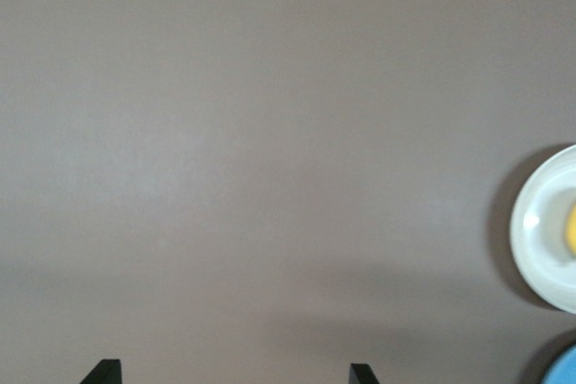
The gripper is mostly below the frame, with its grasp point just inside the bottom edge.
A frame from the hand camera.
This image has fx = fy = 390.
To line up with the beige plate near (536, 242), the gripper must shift right.
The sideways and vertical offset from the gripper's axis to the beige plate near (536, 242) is 33.0 centimeters right and 2.9 centimeters up.
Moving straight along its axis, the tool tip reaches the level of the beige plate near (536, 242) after 28.4 centimeters.
